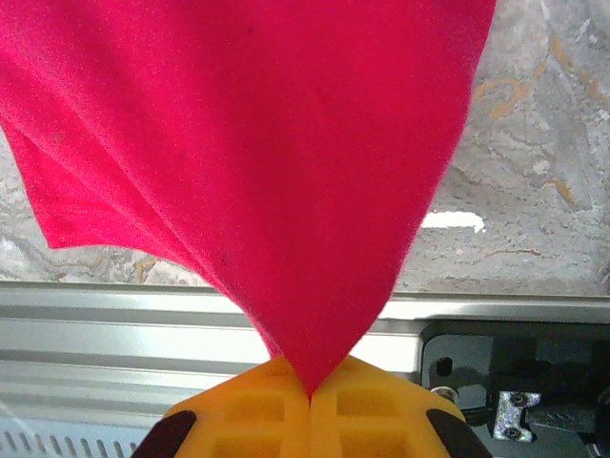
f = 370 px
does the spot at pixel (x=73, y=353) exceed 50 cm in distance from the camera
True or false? False
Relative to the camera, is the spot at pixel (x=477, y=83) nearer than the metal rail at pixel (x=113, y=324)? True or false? True
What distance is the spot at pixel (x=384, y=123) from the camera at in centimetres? 12.9
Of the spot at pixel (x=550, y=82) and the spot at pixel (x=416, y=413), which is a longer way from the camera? spot at pixel (x=550, y=82)
